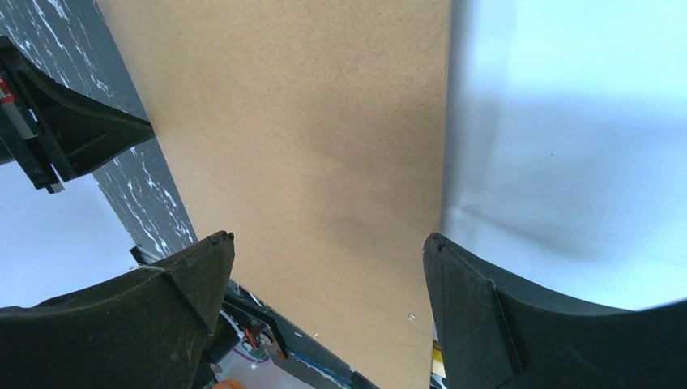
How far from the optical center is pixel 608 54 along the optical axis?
109 mm

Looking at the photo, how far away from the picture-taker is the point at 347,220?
8.51 inches

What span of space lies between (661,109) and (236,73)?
7.85 inches

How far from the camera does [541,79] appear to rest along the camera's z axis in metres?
0.122

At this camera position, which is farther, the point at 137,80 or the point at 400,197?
the point at 137,80

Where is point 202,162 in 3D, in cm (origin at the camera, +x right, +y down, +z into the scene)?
(-12.3, -3.1, 30.4)

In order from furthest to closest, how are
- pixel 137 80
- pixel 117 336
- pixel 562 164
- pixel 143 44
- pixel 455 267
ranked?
pixel 137 80, pixel 143 44, pixel 562 164, pixel 455 267, pixel 117 336

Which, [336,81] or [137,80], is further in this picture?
[137,80]

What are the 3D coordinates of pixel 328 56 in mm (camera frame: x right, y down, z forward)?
(-7, -66, 163)

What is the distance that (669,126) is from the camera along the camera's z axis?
0.107 metres

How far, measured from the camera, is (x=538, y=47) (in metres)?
0.119

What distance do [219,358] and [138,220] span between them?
0.834 ft

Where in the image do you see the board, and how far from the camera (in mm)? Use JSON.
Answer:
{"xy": [308, 121], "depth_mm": 194}

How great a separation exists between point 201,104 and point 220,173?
0.196ft

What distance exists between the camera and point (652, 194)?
0.118 m

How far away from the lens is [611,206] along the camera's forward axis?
0.128m

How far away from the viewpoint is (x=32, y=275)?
1.811 feet

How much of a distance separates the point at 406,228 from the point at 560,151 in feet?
0.269
